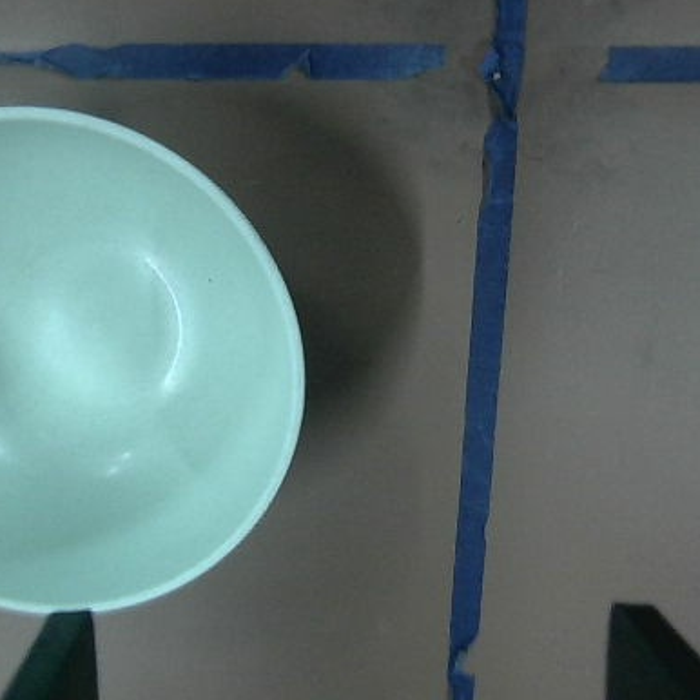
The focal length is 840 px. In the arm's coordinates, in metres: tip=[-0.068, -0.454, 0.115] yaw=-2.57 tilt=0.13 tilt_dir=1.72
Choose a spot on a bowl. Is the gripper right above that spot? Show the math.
Bowl: pixel (46, 370)
Where the gripper would land: (342, 432)
Offset right in the image ≈ -0.093 m
Offset up in the image ≈ 0.023 m
Image right, in the arm's axes = (cos(yaw), sin(yaw)) = (cos(-2.57), sin(-2.57)) = (-0.841, -0.541)
Image up, in the arm's axes = (-sin(yaw), cos(yaw)) = (0.541, -0.841)
Move = offset right · image right + offset up · image up = -0.093 · (-0.841, -0.541) + 0.023 · (0.541, -0.841) = (0.091, 0.031) m
Target = tip + move = (-0.068, -0.454) + (0.091, 0.031) = (0.023, -0.423) m
Length of the move = √(0.091² + 0.031²) = 0.096 m
Lined up (within 0.02 m)? 0.096 ≥ 0.02, so no
